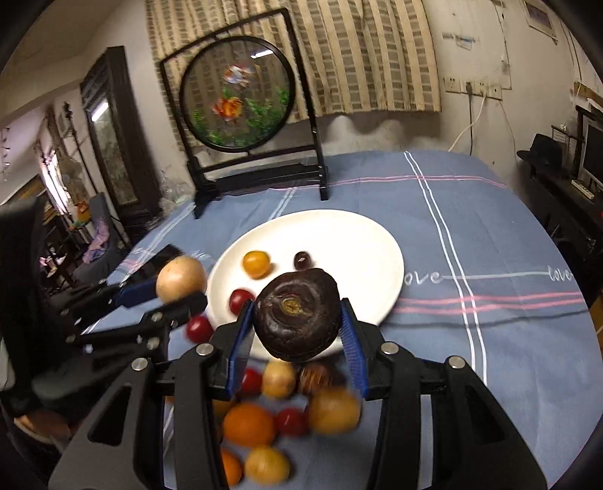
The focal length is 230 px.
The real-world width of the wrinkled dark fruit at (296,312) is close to 4.1 cm.
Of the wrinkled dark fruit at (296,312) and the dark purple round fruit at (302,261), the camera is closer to the wrinkled dark fruit.
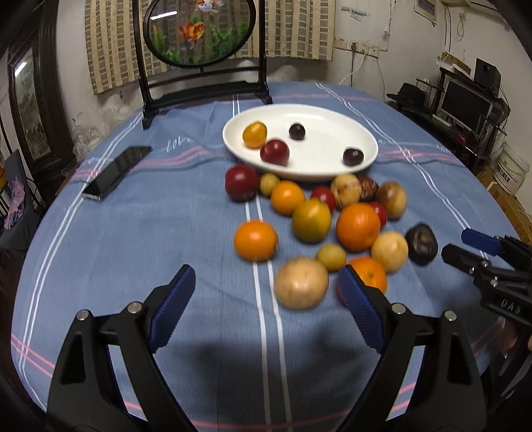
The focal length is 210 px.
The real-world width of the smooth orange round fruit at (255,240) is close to 3.8 cm.
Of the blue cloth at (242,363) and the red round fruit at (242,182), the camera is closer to the blue cloth.
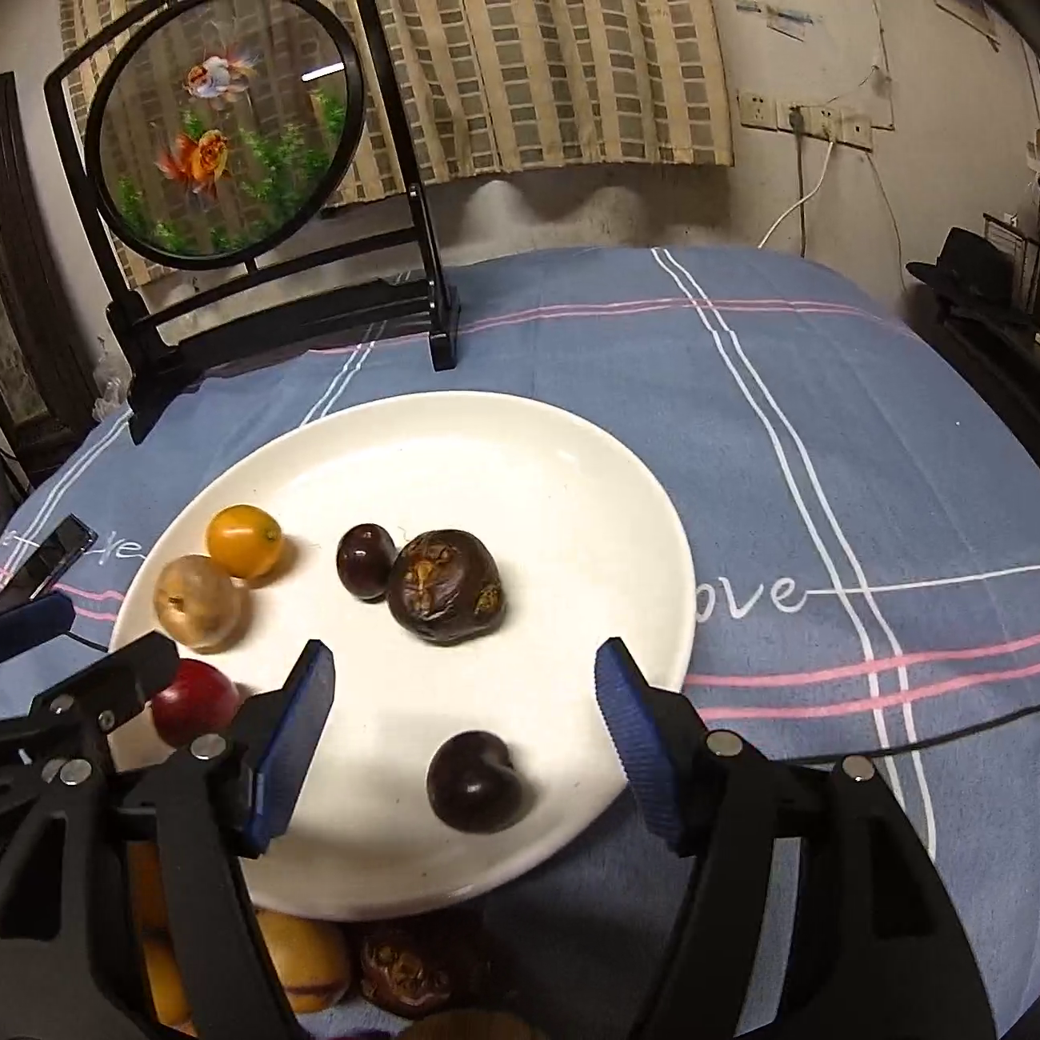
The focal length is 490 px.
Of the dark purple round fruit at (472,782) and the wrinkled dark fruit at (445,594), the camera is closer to the dark purple round fruit.
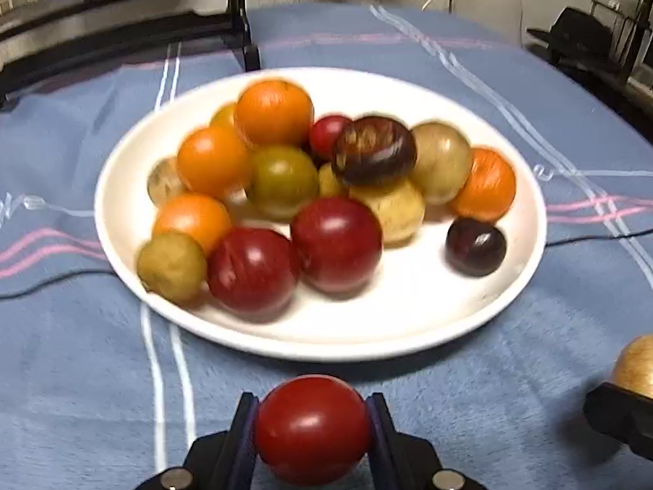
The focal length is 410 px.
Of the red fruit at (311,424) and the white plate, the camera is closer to the red fruit.
